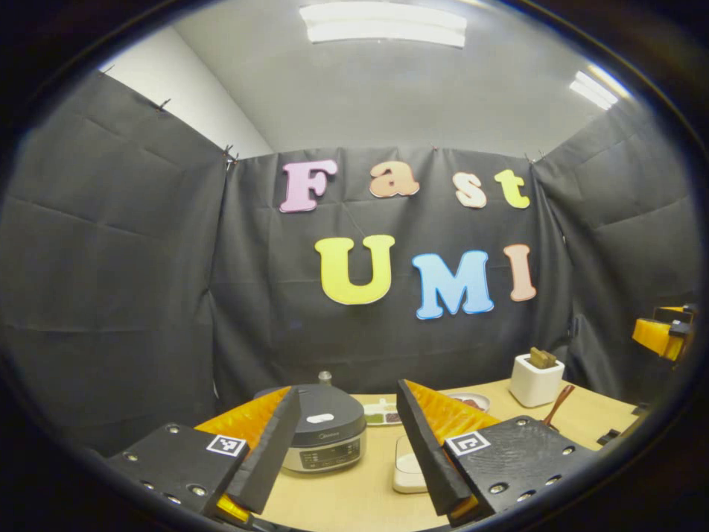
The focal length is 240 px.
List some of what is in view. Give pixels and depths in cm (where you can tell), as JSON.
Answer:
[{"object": "spoon handle", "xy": [564, 393]}, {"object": "little side-dish tray", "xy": [383, 415], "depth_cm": 62.2}, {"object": "dark-lidded rice cooker", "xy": [322, 437]}, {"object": "shallow white dish", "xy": [409, 466]}, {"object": "white square pot", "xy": [536, 381]}]

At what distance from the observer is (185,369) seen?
71.8cm

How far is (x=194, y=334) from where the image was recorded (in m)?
0.838

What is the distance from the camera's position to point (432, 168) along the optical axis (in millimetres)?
1160

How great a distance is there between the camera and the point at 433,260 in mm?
1030

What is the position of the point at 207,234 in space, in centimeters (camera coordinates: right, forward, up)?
(-73.1, 101.3, 18.1)

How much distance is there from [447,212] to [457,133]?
206.1 centimetres

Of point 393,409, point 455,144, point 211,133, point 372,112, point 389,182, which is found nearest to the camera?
point 393,409

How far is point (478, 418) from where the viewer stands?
8.2 centimetres

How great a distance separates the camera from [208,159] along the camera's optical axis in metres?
1.039

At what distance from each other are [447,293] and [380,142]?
260.9cm

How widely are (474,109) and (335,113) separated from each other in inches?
61.82

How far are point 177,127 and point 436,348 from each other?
1743 mm

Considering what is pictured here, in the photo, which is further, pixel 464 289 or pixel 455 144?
pixel 455 144

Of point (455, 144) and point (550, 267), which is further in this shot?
point (455, 144)

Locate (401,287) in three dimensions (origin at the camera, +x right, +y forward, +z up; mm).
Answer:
(205, 1008, -108)

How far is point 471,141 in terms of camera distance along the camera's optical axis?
2.342m

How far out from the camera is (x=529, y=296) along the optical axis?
3.104 ft
